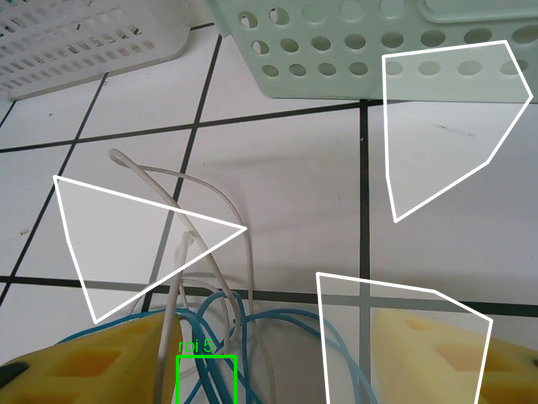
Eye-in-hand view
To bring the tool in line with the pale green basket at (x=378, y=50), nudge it right.
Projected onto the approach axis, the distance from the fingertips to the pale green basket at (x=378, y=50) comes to 84 millimetres.
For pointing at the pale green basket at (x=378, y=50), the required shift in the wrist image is up.
